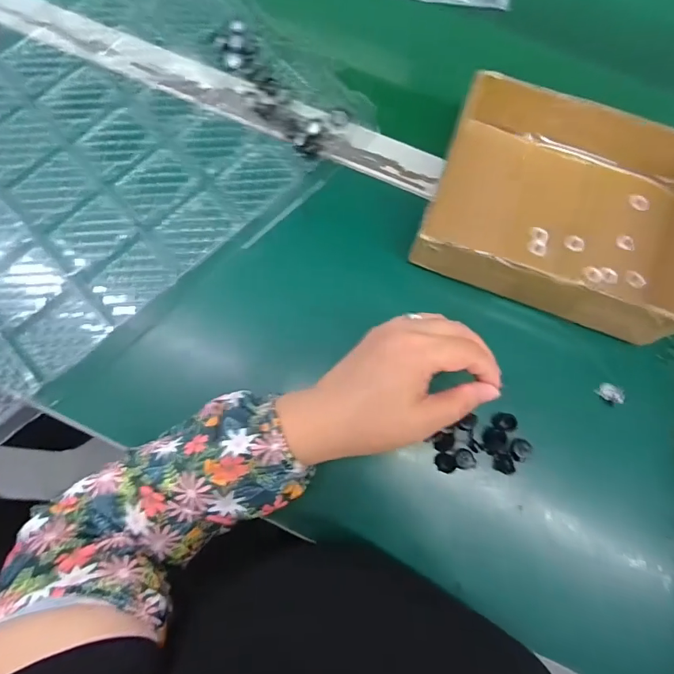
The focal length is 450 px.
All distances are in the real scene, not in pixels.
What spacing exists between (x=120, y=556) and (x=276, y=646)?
14.5 cm

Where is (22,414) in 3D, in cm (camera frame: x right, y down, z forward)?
(-26.1, 6.4, 37.0)

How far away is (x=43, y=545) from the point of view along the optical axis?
255mm

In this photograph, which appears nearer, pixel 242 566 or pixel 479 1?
pixel 242 566

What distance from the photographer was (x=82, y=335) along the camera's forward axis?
376 mm

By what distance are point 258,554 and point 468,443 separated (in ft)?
0.605

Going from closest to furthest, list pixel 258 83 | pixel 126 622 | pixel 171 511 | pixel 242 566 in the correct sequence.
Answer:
1. pixel 126 622
2. pixel 171 511
3. pixel 242 566
4. pixel 258 83

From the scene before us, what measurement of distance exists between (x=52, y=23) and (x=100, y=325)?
0.317m

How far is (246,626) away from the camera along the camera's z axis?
0.322 metres

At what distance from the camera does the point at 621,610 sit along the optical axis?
0.363 meters

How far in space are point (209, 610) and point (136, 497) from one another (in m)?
0.109

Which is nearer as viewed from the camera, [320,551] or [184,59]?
[320,551]

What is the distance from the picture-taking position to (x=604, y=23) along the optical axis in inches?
23.19

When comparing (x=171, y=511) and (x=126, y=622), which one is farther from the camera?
(x=171, y=511)

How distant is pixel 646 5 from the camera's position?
550mm

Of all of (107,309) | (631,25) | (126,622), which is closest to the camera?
(126,622)

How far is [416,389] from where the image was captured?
0.256m

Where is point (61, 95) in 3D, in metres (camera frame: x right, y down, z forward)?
(-0.258, -0.227, 0.418)

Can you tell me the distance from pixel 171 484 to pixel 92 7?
47.1cm

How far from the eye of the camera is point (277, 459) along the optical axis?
10.37 inches

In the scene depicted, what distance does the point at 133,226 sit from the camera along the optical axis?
1.286 feet

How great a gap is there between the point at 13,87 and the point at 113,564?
438 millimetres

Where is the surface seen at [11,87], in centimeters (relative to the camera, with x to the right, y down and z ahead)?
(-30.5, -23.4, 41.8)
